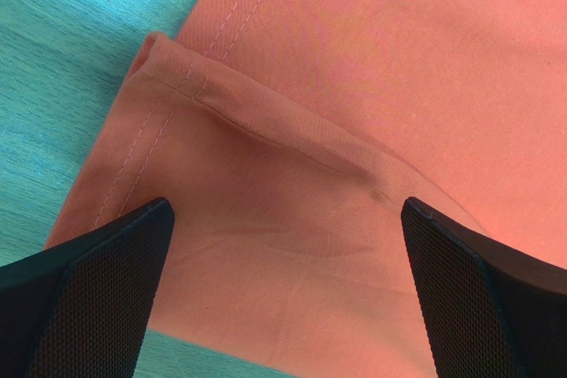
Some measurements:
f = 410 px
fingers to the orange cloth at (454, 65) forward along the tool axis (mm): 61
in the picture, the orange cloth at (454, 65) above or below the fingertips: above
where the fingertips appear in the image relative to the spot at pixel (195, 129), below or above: below
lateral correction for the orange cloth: right
